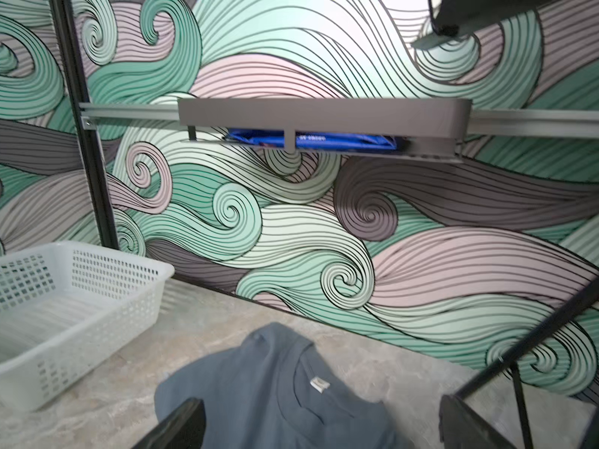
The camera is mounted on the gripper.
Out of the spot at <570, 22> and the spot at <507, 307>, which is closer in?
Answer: The spot at <570, 22>
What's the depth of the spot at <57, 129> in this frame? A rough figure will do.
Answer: 680mm
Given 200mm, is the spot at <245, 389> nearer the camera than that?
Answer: No
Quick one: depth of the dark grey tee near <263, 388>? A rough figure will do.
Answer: 348mm
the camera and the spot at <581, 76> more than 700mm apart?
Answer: No
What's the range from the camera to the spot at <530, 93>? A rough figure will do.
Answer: 346mm
